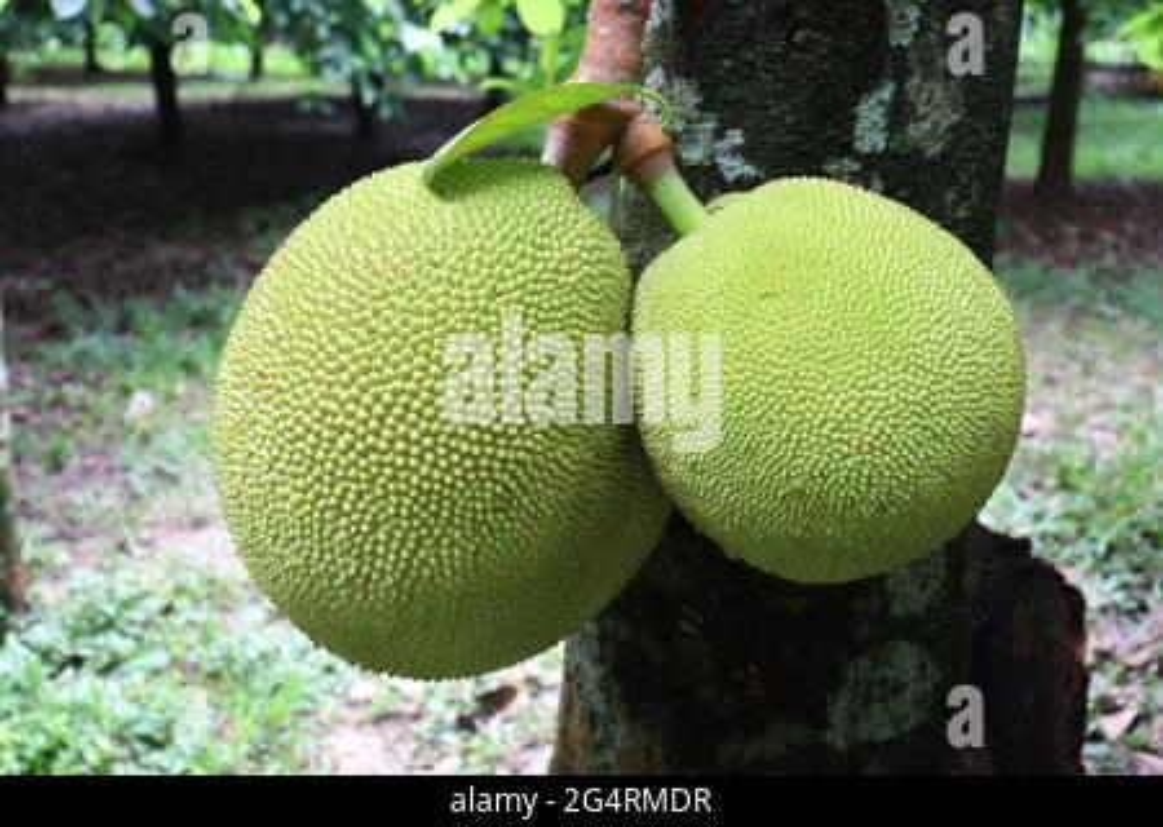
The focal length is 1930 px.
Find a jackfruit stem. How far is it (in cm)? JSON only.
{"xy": [675, 202], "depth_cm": 128.4}
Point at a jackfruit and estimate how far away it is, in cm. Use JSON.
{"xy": [394, 445], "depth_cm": 115.9}
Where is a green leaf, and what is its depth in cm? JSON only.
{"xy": [528, 117], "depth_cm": 122.6}
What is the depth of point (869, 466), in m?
1.146
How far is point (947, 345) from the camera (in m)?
1.160
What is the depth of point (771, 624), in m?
1.434
